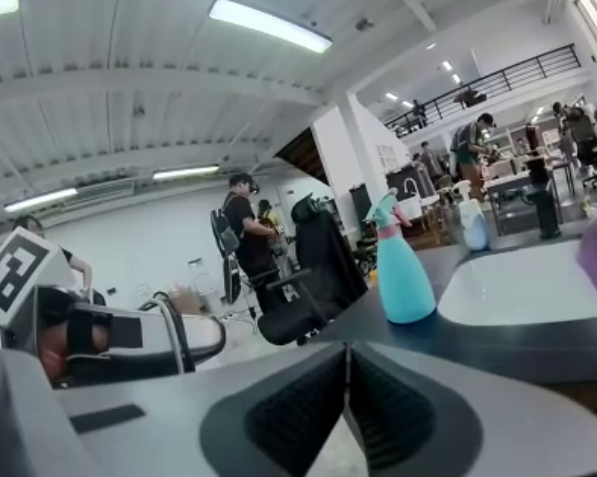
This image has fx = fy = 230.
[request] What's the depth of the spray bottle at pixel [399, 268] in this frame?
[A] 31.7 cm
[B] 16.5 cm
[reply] [A]
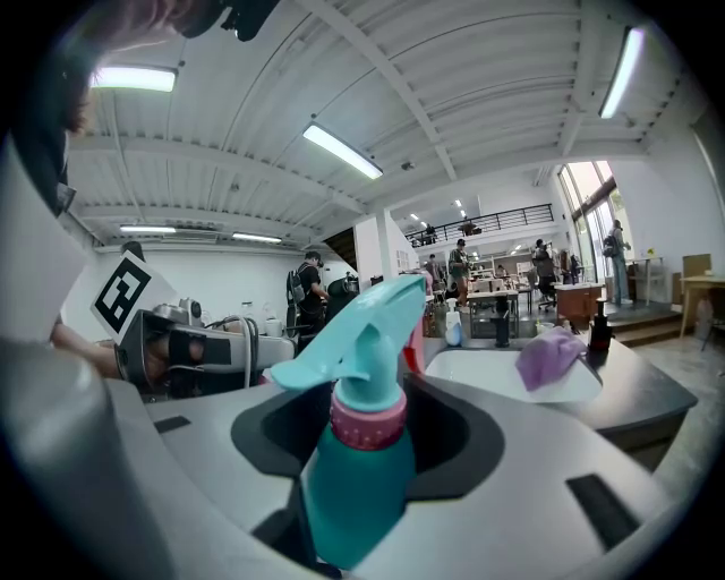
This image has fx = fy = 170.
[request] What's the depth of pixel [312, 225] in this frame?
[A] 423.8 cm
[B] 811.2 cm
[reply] [A]
